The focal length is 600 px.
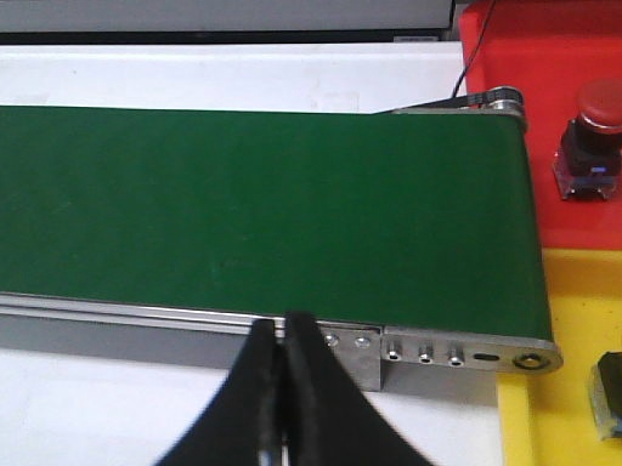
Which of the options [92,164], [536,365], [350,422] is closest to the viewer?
[350,422]

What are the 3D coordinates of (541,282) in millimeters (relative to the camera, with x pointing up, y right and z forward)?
(-23, 111, 300)

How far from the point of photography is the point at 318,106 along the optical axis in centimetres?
49.2

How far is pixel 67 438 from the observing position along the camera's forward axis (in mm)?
340

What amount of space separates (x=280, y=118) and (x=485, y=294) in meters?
0.169

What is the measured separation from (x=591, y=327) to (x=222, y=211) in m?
0.220

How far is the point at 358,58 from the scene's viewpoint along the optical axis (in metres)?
0.525

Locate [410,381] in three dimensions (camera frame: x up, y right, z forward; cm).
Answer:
(-8.3, 5.5, 34.7)

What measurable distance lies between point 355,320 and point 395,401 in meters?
0.074

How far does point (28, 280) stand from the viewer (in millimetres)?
320

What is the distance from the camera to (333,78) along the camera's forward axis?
1.680ft

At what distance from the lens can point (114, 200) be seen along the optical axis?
0.350 meters

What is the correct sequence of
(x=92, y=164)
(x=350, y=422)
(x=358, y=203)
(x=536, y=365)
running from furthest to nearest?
(x=92, y=164) → (x=358, y=203) → (x=536, y=365) → (x=350, y=422)

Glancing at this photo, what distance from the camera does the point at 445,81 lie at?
49.7 cm

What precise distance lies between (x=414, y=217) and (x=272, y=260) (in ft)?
0.263

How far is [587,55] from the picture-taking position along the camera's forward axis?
49.9 centimetres

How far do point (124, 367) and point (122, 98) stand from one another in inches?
10.19

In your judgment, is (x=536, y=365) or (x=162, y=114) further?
(x=162, y=114)

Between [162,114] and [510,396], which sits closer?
[510,396]

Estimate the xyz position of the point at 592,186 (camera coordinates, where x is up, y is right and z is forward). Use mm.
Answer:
(30, 180, 396)

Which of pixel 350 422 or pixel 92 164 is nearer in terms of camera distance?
pixel 350 422

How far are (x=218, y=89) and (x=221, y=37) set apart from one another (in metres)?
0.073

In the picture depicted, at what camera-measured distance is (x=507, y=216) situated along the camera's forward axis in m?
0.323
